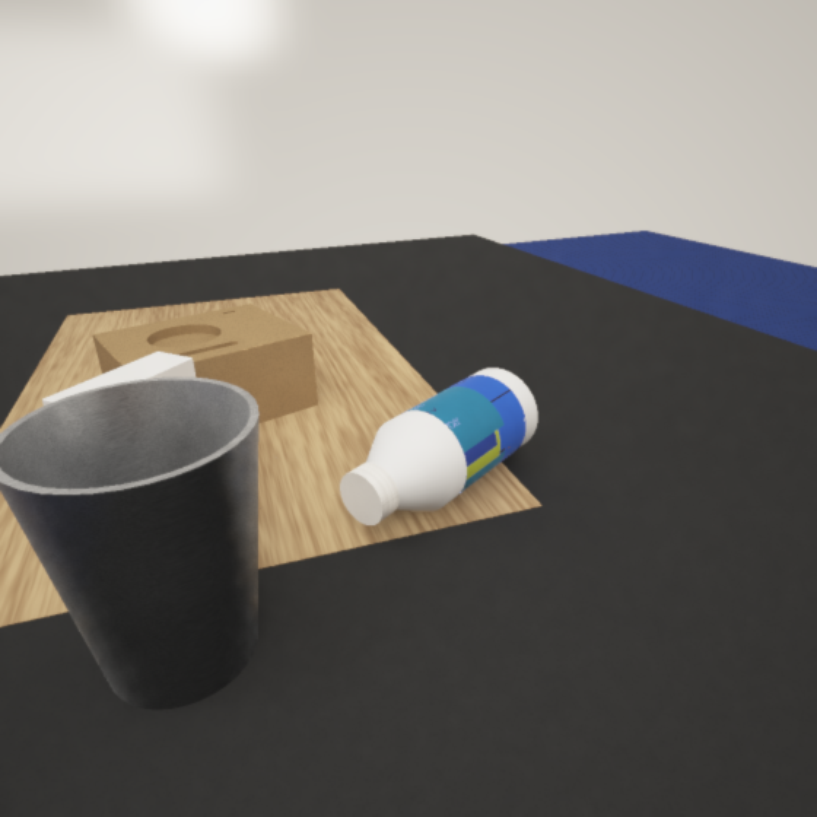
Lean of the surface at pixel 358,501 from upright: 0°
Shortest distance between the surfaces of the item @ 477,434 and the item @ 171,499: 6 centimeters
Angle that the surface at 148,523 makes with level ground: 83°
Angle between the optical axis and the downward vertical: 64°
